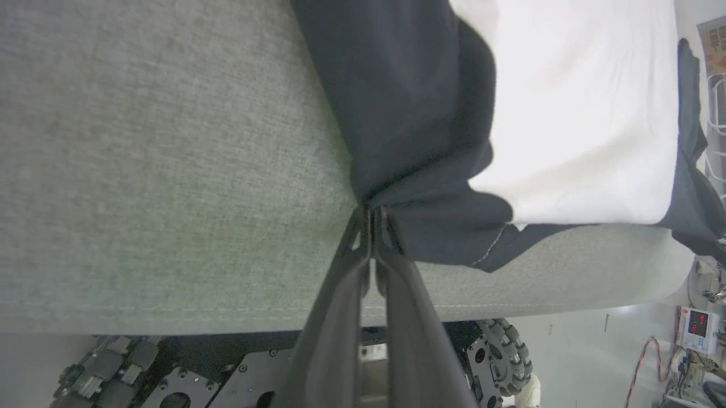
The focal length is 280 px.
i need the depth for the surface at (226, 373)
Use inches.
12.8 in.
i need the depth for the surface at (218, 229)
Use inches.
4.2 in.
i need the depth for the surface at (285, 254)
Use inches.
4.8 in.
